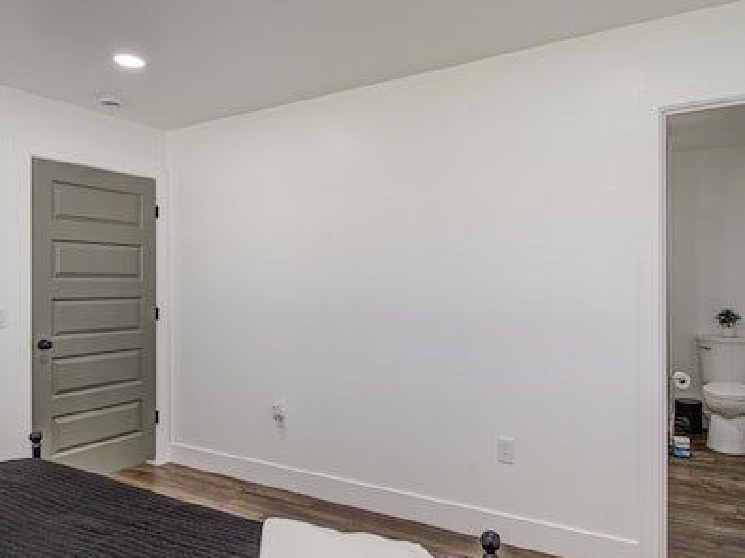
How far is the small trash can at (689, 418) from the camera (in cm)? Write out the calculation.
Endpoints: (689, 397), (689, 435)
Real size ≈ 31.4 cm
Size in pixels = 435 − 397 = 38 px
Focal length ≈ 540 px
Depth = focal length × real size / size in pixels = 540 × 31.4 / 38 = 446.2 cm
